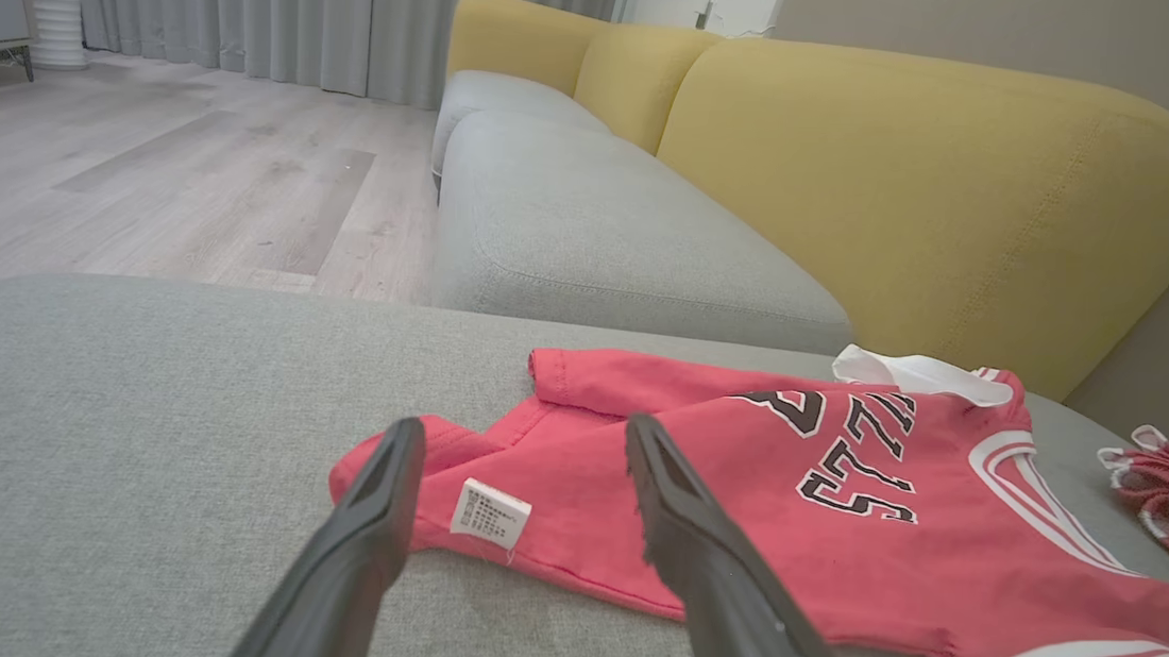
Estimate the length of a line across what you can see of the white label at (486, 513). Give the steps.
True span ≈ 2.6 cm
Endpoints: (456, 503), (524, 527)
Apparent span = √((524 − 456)² + (527 − 503)²) = 72 px
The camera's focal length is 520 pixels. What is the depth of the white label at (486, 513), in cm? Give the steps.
Depth = focal length × true span ÷ apparent span = 520 × 2.6 ÷ 72 = 18.8 cm
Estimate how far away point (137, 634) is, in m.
0.166
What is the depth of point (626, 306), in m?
0.622
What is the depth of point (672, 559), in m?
0.080
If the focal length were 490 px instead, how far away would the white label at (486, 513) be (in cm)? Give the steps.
Depth = focal length × true span ÷ apparent span = 490 × 2.6 ÷ 72 = 17.7 cm
